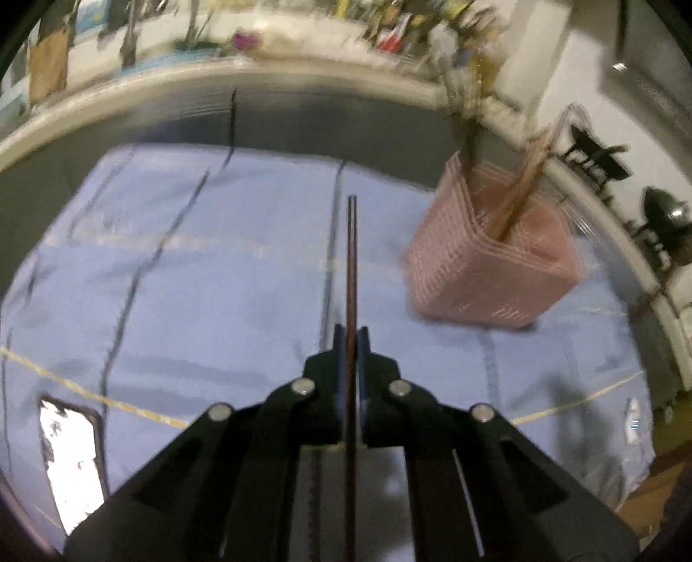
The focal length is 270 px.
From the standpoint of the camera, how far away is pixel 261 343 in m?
0.19

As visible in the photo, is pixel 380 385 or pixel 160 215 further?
pixel 160 215

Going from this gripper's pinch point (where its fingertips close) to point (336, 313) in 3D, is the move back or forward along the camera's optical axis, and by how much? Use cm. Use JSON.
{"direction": "forward", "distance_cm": 9.0}

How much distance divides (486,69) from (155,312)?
119.6cm

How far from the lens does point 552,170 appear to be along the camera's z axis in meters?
0.55

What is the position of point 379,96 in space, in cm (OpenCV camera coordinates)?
(6.5, -40.3, 51.0)

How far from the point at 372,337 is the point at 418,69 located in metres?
0.83

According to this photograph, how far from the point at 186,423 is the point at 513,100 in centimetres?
143.2

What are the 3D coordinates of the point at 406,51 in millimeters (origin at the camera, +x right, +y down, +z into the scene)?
(212, -848, 738)

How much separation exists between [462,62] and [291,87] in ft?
2.55

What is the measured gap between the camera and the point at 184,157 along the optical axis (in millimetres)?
292

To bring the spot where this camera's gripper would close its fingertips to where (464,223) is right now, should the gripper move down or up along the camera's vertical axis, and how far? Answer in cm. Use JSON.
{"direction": "up", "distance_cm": 6.8}

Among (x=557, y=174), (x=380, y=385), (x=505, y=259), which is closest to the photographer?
(x=380, y=385)

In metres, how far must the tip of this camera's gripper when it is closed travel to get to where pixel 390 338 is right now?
0.10

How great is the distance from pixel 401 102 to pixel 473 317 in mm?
556

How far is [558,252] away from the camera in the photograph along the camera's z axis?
222 millimetres

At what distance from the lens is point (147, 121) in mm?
313

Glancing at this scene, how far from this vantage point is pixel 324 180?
333mm

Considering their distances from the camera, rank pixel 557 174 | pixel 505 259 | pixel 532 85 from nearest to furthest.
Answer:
pixel 505 259 < pixel 557 174 < pixel 532 85

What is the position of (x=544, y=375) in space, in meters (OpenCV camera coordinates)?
(0.227, 0.119, 0.236)

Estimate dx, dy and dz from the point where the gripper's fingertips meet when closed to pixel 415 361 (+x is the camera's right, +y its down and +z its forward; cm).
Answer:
(5.5, 4.0, 8.3)

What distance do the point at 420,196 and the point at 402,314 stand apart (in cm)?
21.1

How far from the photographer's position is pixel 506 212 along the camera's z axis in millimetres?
211

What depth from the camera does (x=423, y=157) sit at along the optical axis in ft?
2.43

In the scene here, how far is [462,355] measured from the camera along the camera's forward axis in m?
0.23

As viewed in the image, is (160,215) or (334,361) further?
(160,215)

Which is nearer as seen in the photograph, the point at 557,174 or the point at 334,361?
the point at 334,361
